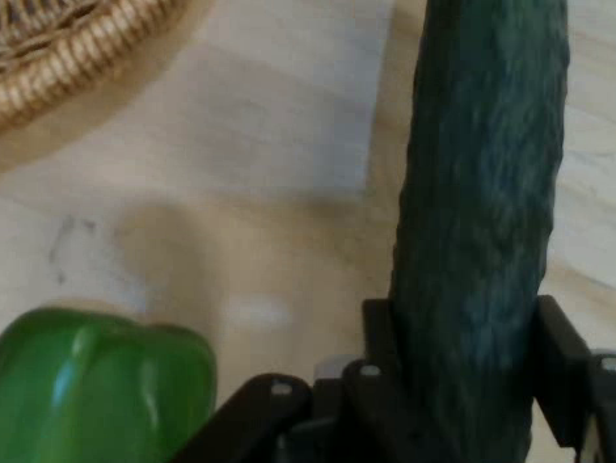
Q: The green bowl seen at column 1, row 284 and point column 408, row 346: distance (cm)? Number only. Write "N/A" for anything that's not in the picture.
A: N/A
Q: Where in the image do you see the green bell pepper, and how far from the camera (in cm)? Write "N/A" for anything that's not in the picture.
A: column 70, row 416, 19.6 centimeters
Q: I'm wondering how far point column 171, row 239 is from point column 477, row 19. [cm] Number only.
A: 13.1
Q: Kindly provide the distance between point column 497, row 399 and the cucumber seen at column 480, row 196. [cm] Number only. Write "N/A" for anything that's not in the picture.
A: 4.1
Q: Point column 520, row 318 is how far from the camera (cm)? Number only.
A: 16.3
